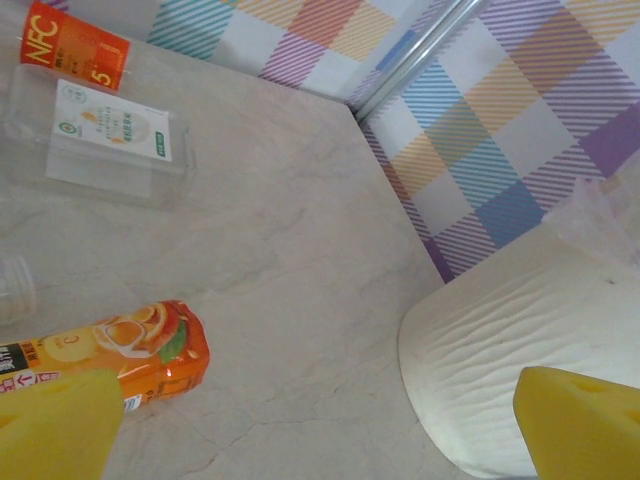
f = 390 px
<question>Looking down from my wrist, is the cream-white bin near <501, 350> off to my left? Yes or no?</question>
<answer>No</answer>
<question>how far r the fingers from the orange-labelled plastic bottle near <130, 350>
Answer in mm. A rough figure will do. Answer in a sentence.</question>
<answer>Measured at the fingertips, my distance to the orange-labelled plastic bottle near <130, 350> is 174 mm.</answer>
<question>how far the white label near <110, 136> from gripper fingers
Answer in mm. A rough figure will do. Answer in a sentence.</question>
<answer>Right now, the white label near <110, 136> is 296 mm from the gripper tips.</answer>
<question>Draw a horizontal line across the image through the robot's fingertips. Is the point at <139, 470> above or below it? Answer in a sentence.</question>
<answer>The point at <139, 470> appears below the robot's fingertips in the image.</answer>
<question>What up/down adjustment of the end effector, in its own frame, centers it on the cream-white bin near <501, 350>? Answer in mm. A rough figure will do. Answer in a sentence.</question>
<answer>In the tool frame, the vertical correction needed to align with the cream-white bin near <501, 350> is 174 mm down.</answer>
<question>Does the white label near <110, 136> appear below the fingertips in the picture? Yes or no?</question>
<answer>No.</answer>
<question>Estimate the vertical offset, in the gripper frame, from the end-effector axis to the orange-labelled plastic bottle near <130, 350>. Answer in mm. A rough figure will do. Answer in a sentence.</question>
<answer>For the arm to point straight at the orange-labelled plastic bottle near <130, 350>, its up/down shift in the tool frame is 84 mm down.</answer>
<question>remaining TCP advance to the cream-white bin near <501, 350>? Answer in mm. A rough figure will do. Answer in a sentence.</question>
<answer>The remaining forward travel before the fingers are even with the cream-white bin near <501, 350> is 209 mm.</answer>
